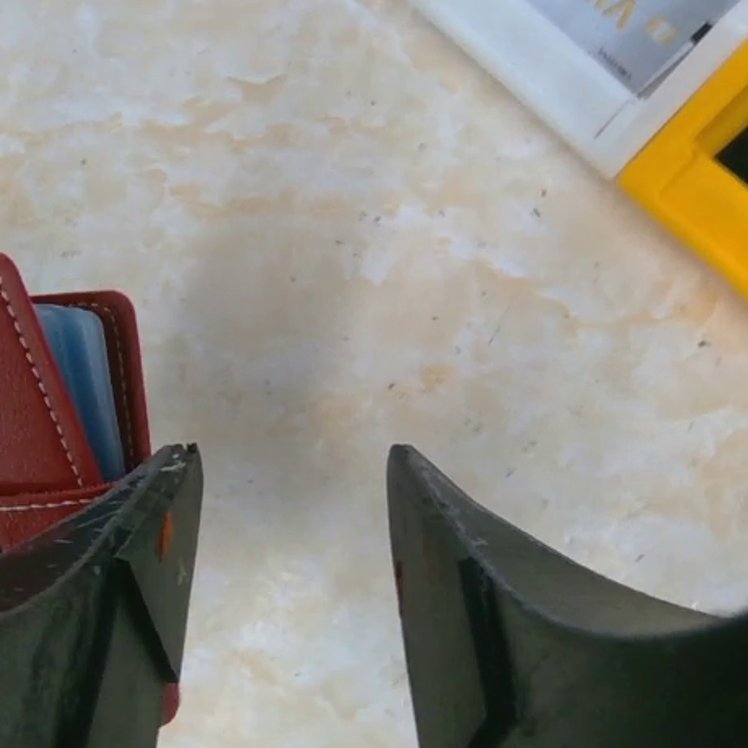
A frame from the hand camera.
How far away from the fingertips is the white credit card marked VIP? Roughly is fine.
Answer:
Roughly 10 inches.
